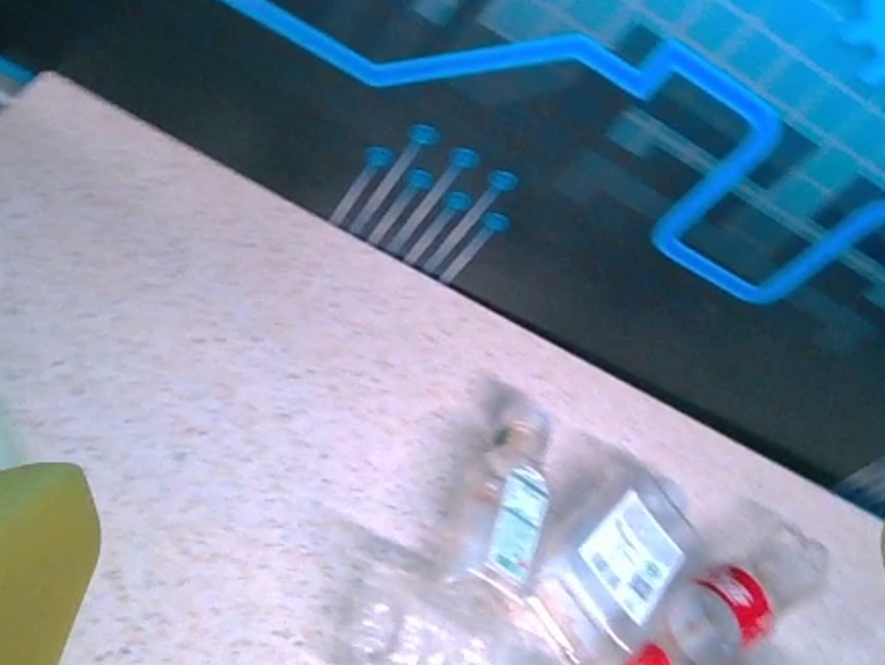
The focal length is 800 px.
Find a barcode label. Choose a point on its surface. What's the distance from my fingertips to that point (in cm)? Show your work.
Where the fingertips would meet: pixel (486, 508), depth ≈ 9.3 cm
Barcode label: pixel (632, 555), depth ≈ 56.1 cm
Forward = object depth - fingertip depth = 56.1 - 9.3 = 46.8 cm
Right of the fingertips ≈ 11.0 cm
Down from the fingertips ≈ 20.6 cm
Total distance = sqrt(forward^2 + right^2 + down^2) = sqrt(46.8^2 + 11.0^2 + 20.6^2) = 52.3 cm
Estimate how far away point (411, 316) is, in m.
0.663
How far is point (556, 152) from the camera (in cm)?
61.5
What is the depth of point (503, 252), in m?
0.684
